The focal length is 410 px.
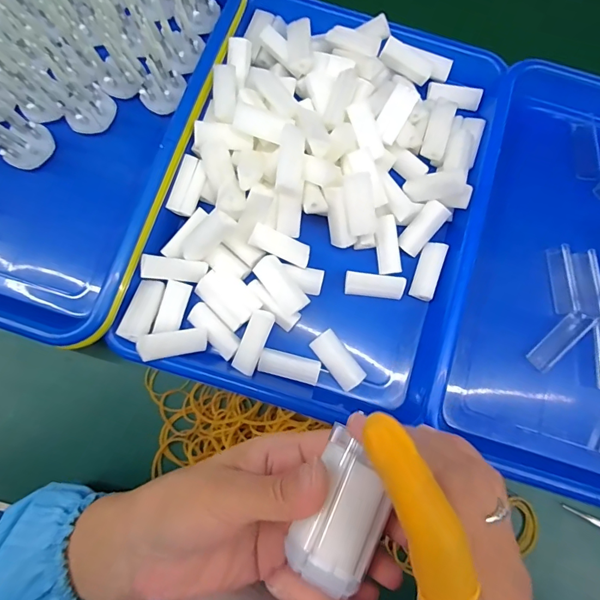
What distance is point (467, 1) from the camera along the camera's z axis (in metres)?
1.514

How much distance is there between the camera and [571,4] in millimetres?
1455

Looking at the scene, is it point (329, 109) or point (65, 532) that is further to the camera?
point (329, 109)

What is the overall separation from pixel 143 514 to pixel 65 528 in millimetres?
63

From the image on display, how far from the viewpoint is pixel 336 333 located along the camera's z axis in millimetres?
328

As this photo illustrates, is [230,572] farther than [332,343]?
No

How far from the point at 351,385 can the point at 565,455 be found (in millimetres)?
168

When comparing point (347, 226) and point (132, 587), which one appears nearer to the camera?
point (132, 587)

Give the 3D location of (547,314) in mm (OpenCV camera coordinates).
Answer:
(199, 11, 325)

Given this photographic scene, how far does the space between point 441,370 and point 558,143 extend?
0.235 meters

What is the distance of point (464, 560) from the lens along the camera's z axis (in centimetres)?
13.9

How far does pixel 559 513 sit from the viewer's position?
311mm

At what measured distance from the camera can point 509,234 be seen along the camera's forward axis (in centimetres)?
33.5

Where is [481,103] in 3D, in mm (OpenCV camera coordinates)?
(160, -173, 350)

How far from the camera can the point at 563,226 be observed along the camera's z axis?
0.335 meters

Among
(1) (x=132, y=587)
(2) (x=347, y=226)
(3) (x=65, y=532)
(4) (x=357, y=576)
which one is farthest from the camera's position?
(2) (x=347, y=226)

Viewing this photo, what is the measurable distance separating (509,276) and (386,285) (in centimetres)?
10.4

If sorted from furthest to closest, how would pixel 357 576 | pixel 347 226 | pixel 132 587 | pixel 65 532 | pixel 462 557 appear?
pixel 347 226 > pixel 65 532 > pixel 132 587 > pixel 357 576 > pixel 462 557

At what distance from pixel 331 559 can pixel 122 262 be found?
0.740ft

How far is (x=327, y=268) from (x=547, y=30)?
1.783m

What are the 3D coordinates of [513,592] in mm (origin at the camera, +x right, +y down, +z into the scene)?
(78, 106, 154)

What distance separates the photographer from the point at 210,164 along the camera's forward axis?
1.043ft

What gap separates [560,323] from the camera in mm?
320
